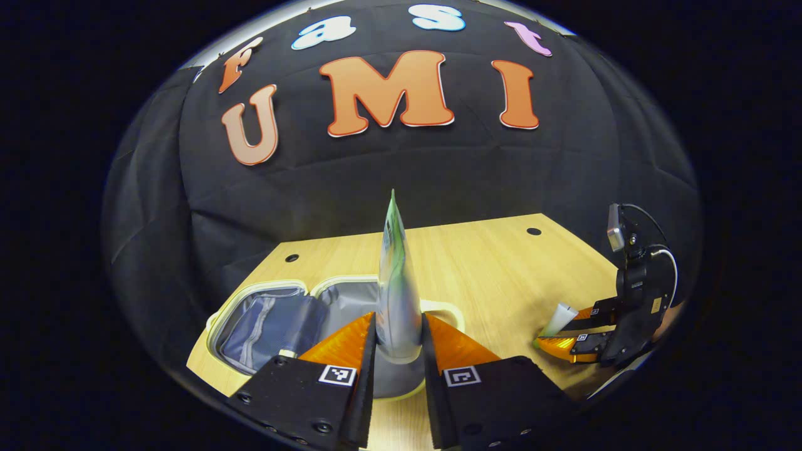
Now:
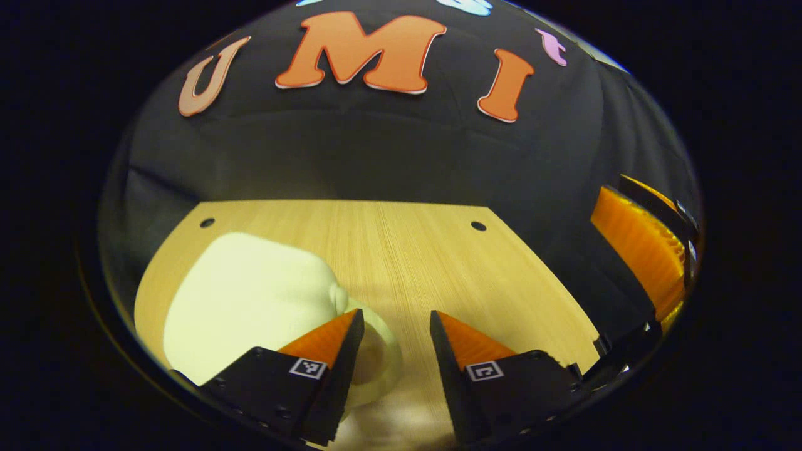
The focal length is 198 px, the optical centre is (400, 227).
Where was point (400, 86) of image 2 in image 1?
[433, 121]
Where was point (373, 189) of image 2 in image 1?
[436, 215]
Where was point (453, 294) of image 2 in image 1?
[518, 295]
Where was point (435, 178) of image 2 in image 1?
[487, 196]
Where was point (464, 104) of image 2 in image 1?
[490, 123]
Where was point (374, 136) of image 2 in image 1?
[425, 168]
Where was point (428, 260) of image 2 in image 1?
[492, 267]
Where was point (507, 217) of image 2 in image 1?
[560, 219]
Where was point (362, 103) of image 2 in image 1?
[407, 141]
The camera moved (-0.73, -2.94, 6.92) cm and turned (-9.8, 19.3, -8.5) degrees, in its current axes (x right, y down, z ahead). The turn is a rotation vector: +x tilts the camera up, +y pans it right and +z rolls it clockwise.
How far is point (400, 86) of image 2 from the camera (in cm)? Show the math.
Same point in image 1: (433, 121)
Lens distortion: too large to triangulate
Depth by eye: about 34.5 cm
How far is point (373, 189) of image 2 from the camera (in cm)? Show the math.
Same point in image 1: (436, 215)
Lens distortion: small
Without the rotation = (436, 215) rotated by (9.8, -19.3, 8.5) degrees = (373, 181)
Shift in y = 181 - 189 = -8 px, too small to triangulate
Depth by eye: about 55.3 cm
